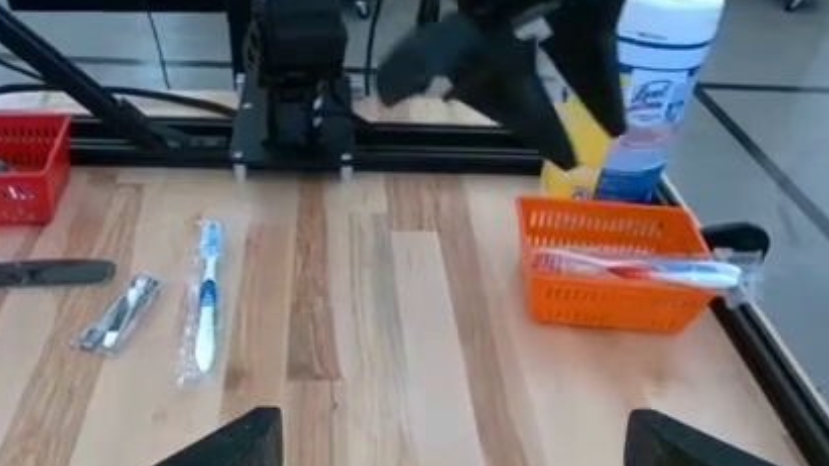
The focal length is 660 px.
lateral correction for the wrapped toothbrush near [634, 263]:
7.0 in right
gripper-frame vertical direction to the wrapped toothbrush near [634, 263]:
down
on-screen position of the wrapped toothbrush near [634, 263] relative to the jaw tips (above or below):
above
